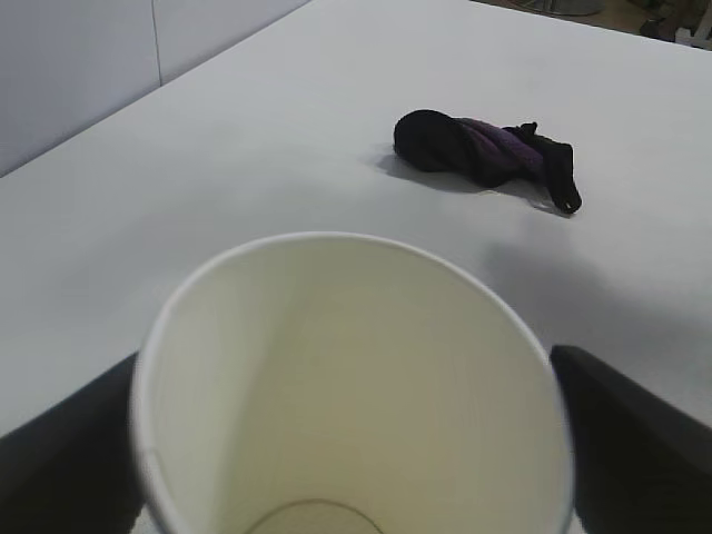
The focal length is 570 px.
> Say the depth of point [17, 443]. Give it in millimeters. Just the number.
82
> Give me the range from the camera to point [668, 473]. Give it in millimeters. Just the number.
80
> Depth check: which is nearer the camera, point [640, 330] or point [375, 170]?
point [640, 330]
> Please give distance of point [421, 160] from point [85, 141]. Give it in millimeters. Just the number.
216
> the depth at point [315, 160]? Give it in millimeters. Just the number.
378
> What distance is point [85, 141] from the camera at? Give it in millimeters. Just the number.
371
